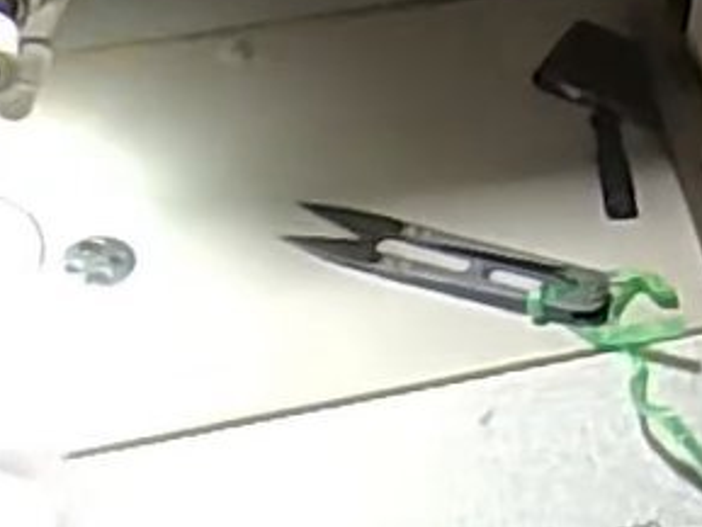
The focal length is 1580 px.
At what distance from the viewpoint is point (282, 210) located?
48.7 centimetres

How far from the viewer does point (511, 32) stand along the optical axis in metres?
0.547

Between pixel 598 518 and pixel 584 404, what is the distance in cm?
3.7

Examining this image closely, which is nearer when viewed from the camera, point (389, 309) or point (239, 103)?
point (389, 309)

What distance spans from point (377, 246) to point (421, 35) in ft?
0.360

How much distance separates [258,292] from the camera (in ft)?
1.525

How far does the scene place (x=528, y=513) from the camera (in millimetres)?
404

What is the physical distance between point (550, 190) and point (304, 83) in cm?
9.9

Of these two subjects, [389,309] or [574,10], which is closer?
[389,309]

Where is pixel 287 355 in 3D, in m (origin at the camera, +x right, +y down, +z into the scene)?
(-0.018, 0.026, 0.447)

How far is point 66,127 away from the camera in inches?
20.23

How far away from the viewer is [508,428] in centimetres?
42.4

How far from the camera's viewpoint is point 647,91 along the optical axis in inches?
19.92

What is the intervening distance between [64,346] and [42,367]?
0.035 feet

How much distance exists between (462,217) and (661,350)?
7.6 cm

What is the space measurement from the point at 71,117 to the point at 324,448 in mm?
161

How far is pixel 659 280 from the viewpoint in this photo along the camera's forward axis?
1.490ft

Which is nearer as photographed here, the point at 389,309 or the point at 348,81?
the point at 389,309

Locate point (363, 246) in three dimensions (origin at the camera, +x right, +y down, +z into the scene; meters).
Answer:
(0.004, -0.005, 0.474)

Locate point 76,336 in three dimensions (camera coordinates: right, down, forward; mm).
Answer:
(-77, 21, 453)

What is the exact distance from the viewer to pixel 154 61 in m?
0.540
